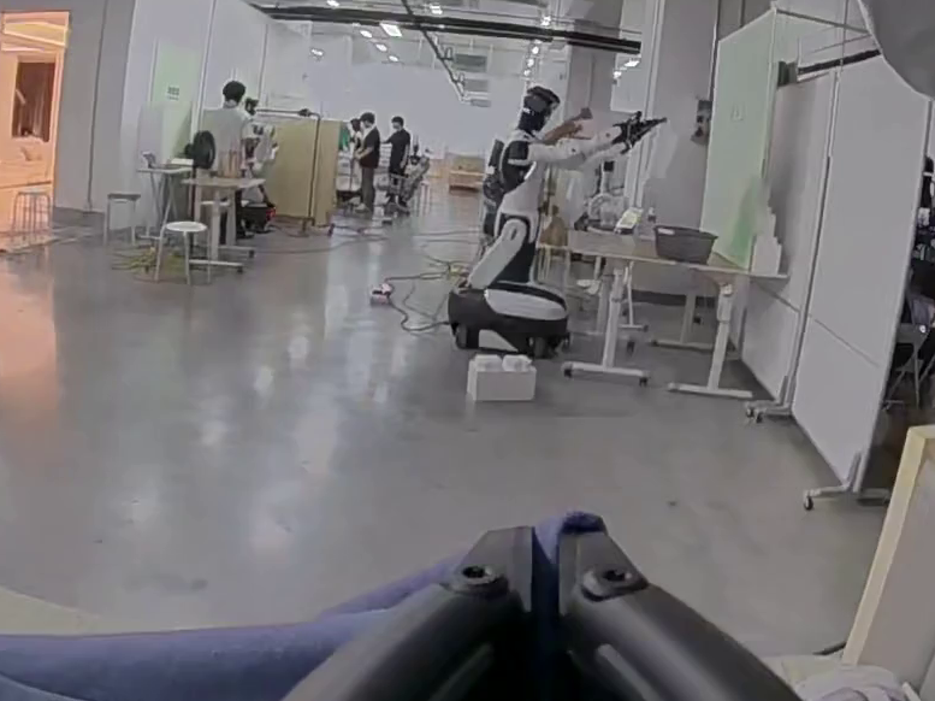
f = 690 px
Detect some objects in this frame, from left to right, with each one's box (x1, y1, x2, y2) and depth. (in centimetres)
- white partition board: [739, 73, 838, 401]; 371.0 cm
- white partition board: [792, 58, 929, 485]; 258.2 cm

